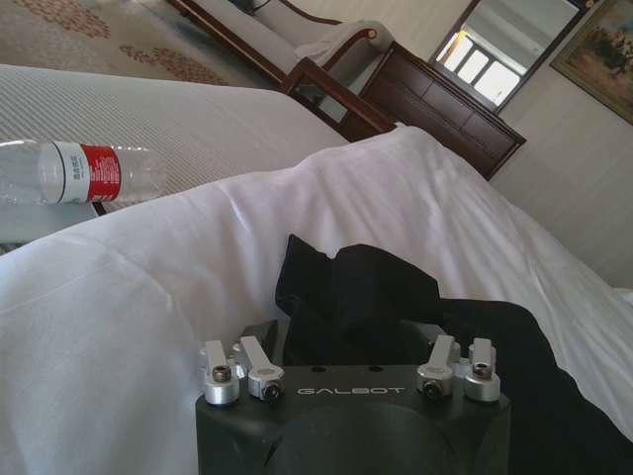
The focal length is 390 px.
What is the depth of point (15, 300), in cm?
12.9
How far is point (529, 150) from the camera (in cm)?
311.9
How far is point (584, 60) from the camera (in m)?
2.831
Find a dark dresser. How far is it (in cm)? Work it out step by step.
Location: (406, 88)
Edge pixels: (377, 68), (505, 160)
Span in the image = sqrt((505 - 377)**2 + (160 - 68)**2) = 158 px
True span ~ 114.5 cm
Depth = focal length * true span / span in the image = 390 * 114.5 / 158 = 282.6 cm
